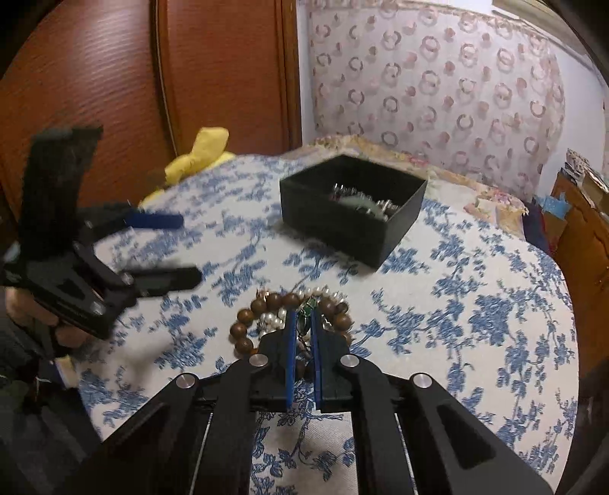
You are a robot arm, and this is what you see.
(1) In this picture, how far from the camera is the spot at pixel (364, 172), in meters? Answer in JSON.
Solution: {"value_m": 0.301}
(2) How far is the spot at pixel (268, 323) located from the spot at pixel (428, 77), in meters? Answer in JSON.
Solution: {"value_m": 2.110}
(3) I'm checking: the spot at pixel (268, 323) further than 0.4 meters from the camera? Answer in JSON.
Solution: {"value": false}
(4) In this picture, how far from the camera is the spot at pixel (428, 77), in meters? Answer in JSON.
Solution: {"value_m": 1.259}
(5) The spot at pixel (143, 138) or the spot at pixel (443, 157), farther from camera? Answer in JSON.
Solution: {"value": "spot at pixel (443, 157)"}
